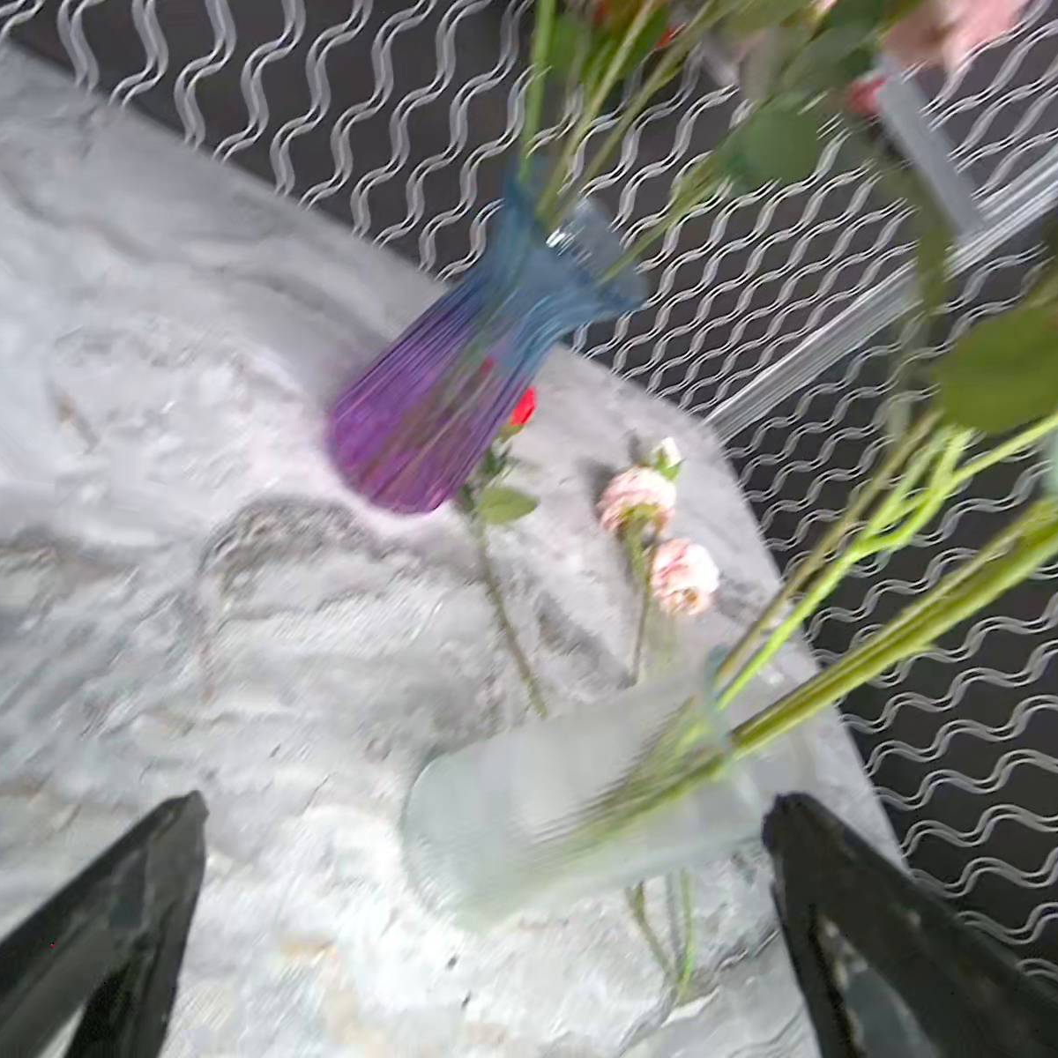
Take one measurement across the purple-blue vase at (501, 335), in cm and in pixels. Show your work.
Actual size ≈ 22.6 cm
Edges: (373, 503), (598, 210)
Apparent size = √((598 - 373)² + (503 - 210)²) = 369 px
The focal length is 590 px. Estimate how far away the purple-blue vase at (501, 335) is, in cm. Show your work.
Distance = focal length × actual size / apparent size = 590 × 22.6 / 369 = 36.1 cm
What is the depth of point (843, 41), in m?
0.275
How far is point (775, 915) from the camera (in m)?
0.476
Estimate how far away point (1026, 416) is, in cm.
15.6
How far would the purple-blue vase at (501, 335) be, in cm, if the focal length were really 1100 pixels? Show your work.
Distance = focal length × actual size / apparent size = 1100 × 22.6 / 369 = 67.4 cm
